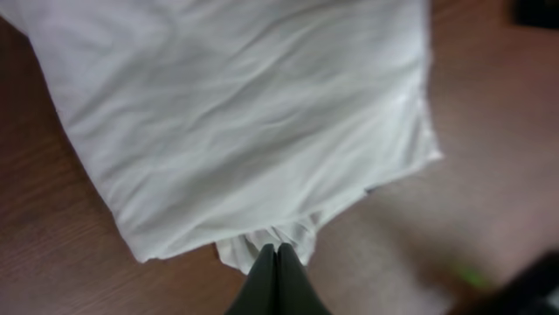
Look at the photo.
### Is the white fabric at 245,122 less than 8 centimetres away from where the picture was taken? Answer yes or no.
no

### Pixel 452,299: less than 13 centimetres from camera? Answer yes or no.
no

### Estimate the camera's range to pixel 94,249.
Roughly 18.0 centimetres from the viewpoint.

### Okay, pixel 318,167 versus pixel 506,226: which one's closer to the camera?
Pixel 318,167, by the look of it.

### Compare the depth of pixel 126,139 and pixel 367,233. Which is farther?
The more distant is pixel 367,233.

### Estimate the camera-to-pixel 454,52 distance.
Roughly 24.2 centimetres from the viewpoint.

